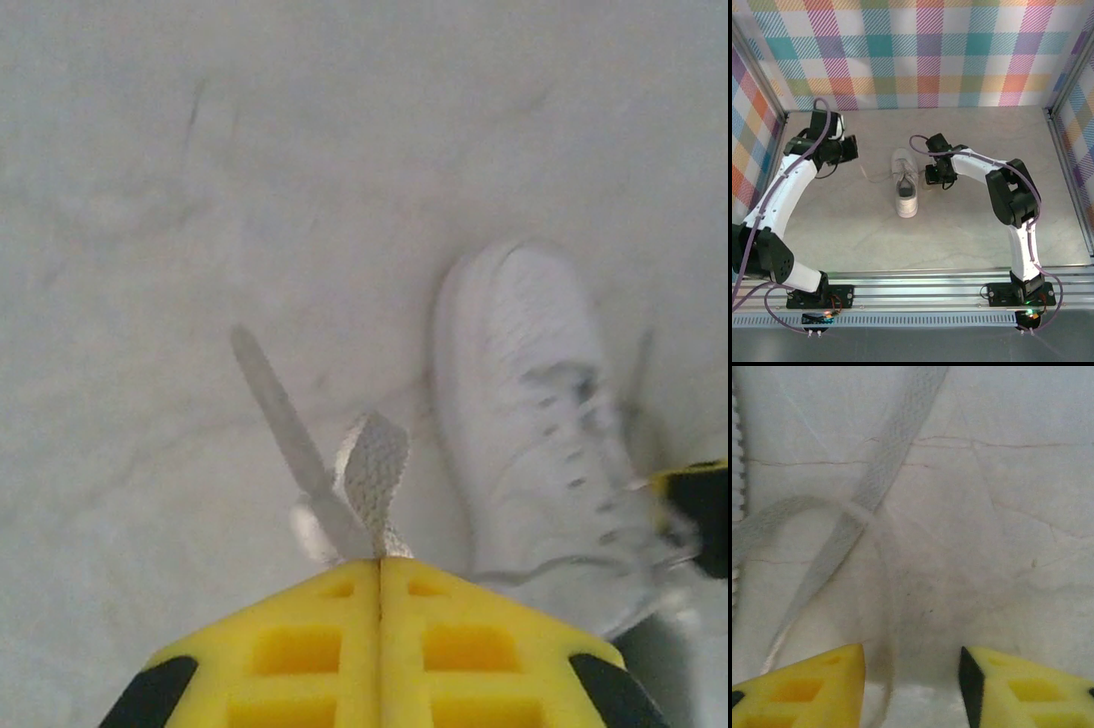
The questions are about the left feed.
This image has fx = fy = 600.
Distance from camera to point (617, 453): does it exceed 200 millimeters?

Yes

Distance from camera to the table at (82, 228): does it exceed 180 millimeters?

Yes

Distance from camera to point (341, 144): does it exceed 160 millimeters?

Yes

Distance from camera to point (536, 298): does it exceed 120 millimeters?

Yes

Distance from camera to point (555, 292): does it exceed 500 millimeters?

No

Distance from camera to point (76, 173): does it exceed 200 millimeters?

Yes

